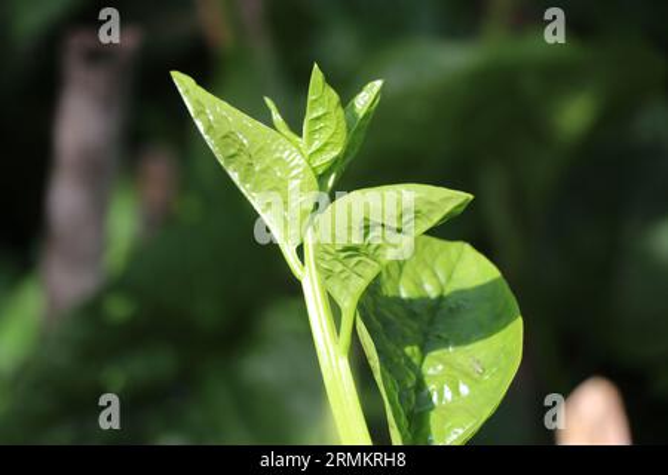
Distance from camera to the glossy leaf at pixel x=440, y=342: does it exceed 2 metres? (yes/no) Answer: No
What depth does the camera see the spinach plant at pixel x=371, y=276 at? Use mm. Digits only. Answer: 621
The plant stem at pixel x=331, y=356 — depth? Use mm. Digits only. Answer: 598
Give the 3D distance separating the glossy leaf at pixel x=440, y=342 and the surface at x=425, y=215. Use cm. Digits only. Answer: 9.5
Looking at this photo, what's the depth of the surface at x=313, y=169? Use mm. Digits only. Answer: 627
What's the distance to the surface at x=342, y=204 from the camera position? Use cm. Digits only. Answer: 60.3
